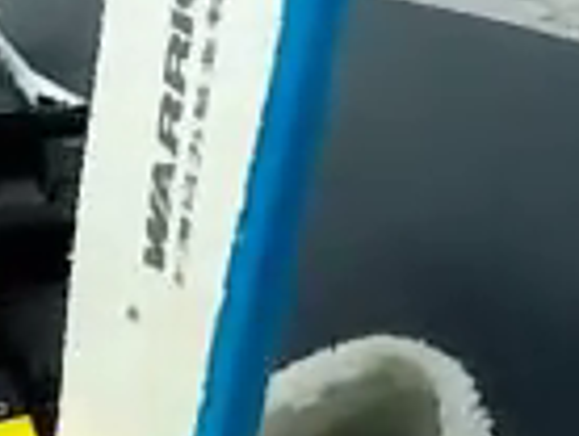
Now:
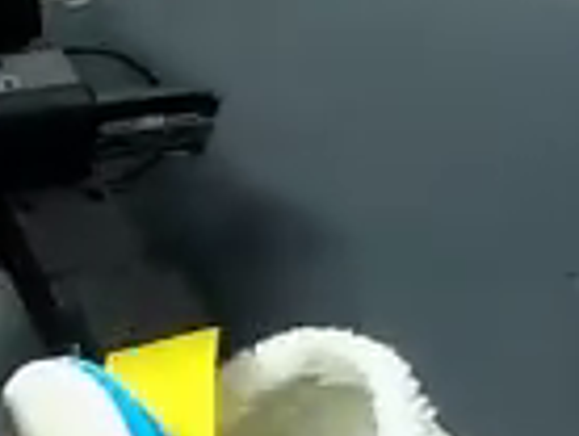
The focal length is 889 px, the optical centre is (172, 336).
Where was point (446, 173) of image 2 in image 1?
[437, 189]
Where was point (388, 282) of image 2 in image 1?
[385, 281]
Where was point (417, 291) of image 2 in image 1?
[410, 287]
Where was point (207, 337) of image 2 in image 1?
moved
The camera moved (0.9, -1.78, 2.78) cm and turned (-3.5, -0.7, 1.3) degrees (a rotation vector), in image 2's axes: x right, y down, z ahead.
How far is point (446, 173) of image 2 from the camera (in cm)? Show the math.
Match in image 1: (437, 189)
Lens distortion: too large to triangulate
Depth by eye ≈ 21.0 cm
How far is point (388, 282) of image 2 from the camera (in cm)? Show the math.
Match in image 1: (385, 281)
Lens distortion: small
Without the rotation = (385, 281) rotated by (3.5, 0.7, -1.3) degrees = (396, 221)
Parallax in y = 221 - 282 = -61 px
Pixels from centre = 221 - 336 = -115 px
Depth = (focal length * move down - pixels from centre * move ahead) / parallax = (889 * (-1.78) - (-115) * 2.78) / (-61) = (-1582.42 - (-319.7)) / (-61) = -1262.72 / (-61) = 20.7 cm
